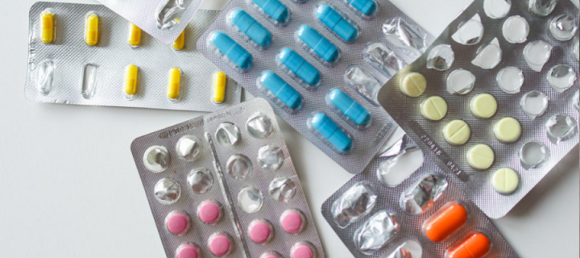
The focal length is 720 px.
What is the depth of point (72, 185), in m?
0.298
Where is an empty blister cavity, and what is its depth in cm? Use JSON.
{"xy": [423, 194], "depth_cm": 27.3}
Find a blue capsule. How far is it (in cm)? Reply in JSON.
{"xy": [299, 66], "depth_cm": 27.4}
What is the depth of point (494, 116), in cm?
26.6
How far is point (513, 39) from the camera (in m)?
0.263
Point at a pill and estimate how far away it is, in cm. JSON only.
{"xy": [445, 222], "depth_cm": 27.2}
